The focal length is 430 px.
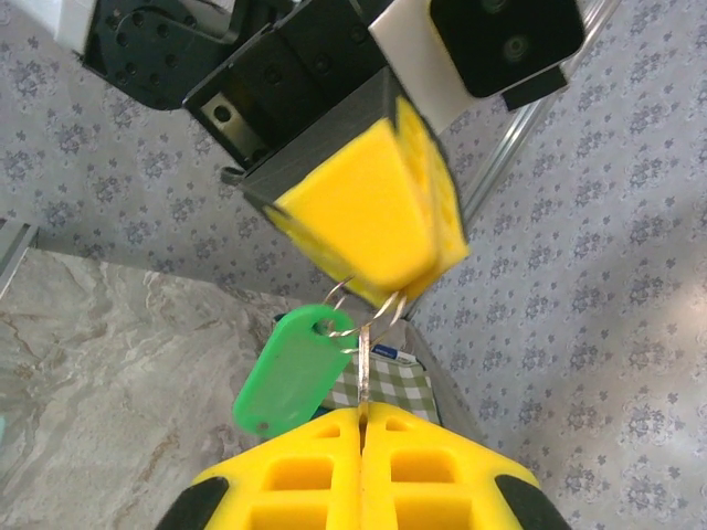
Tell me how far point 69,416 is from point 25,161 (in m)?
0.40

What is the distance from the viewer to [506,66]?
0.485ft

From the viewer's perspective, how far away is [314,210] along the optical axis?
0.10 meters

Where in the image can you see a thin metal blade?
(362, 370)

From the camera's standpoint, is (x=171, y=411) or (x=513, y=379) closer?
(x=171, y=411)

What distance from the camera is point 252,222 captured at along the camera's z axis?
79.1 cm

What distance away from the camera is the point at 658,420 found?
54.6 cm

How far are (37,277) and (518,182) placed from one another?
2.670 feet

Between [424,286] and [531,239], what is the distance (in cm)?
74.1

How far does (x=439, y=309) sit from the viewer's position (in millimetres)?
947

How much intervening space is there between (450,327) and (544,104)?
46.9cm

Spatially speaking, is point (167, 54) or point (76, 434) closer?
point (167, 54)

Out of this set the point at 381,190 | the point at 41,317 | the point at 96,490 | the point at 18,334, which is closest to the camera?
the point at 381,190

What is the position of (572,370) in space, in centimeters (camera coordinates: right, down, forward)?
(33.4, 16.1, 65.7)

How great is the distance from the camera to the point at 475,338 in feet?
2.74

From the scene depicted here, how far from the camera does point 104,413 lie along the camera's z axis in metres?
0.48

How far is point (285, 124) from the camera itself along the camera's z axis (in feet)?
0.49

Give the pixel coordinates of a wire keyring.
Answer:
[370,307]

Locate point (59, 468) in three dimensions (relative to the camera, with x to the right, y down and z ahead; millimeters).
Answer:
(-288, 198, 415)
